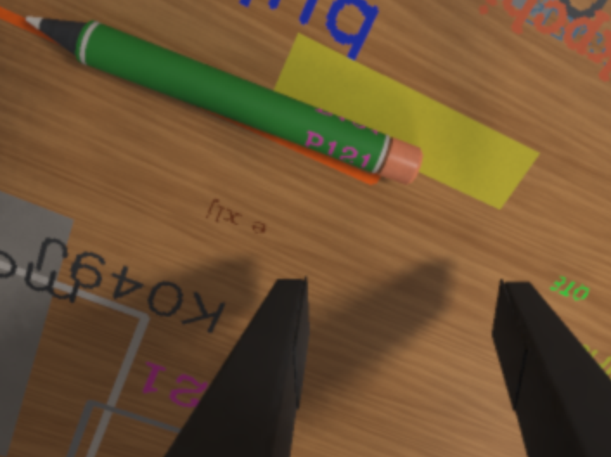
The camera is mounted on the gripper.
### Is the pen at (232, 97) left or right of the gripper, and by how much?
Left by 39 millimetres

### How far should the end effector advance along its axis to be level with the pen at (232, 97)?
13 millimetres

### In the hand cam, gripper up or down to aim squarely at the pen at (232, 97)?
Up

